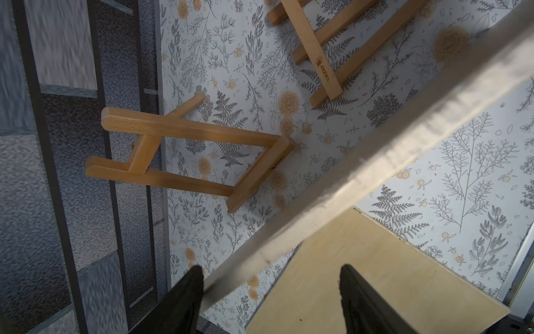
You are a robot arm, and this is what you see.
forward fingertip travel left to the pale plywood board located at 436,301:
0.125 meters.
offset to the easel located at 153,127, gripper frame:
Left 0.127 meters; up 0.031 meters; forward 0.137 meters.
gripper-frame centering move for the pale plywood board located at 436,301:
Right 0.285 meters; down 0.249 meters.
